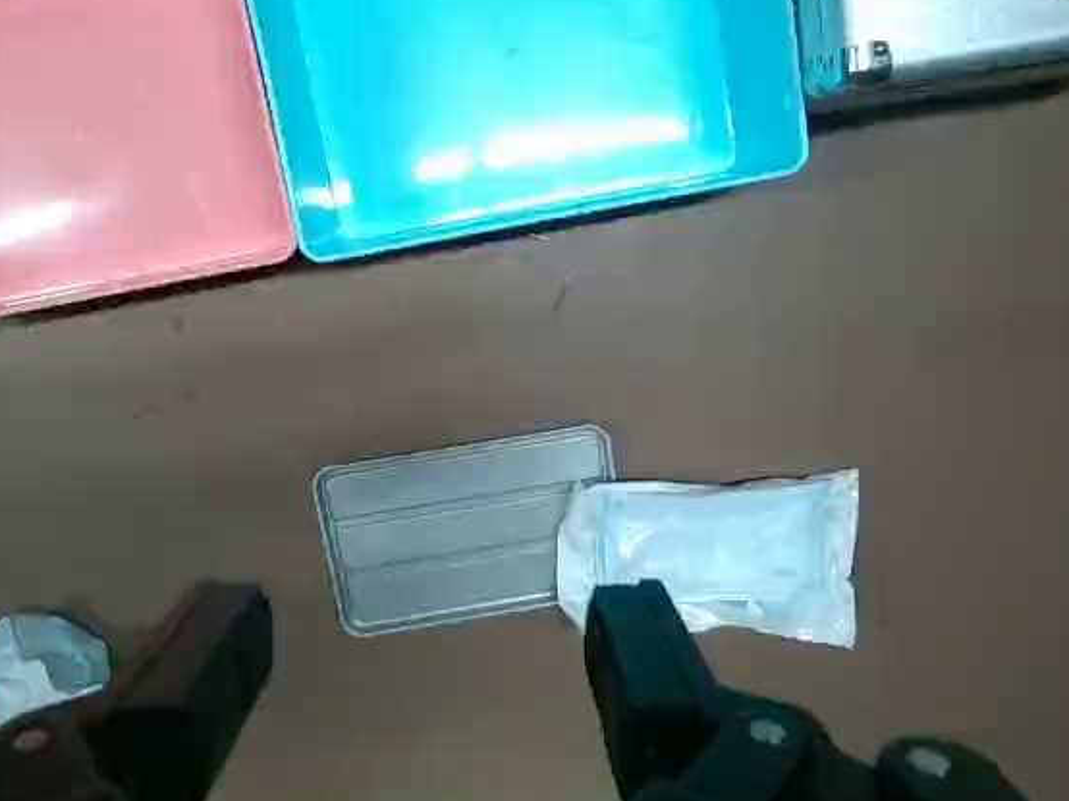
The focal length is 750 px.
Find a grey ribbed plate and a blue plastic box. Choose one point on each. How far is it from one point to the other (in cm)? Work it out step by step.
Grey ribbed plate: pixel (437, 535), depth ≈ 60.0 cm
Blue plastic box: pixel (487, 62), depth ≈ 54.3 cm
Offset in the image plane ≈ 36.0 cm
Depth offset = 60.0 − 54.3 = 5.7 cm
Total distance = √(offset in the image plane² + depth offset²) = √(36.0² + 5.7²) = 36.4 cm
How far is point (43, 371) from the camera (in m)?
0.579
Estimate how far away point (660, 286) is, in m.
0.570
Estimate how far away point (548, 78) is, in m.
0.545
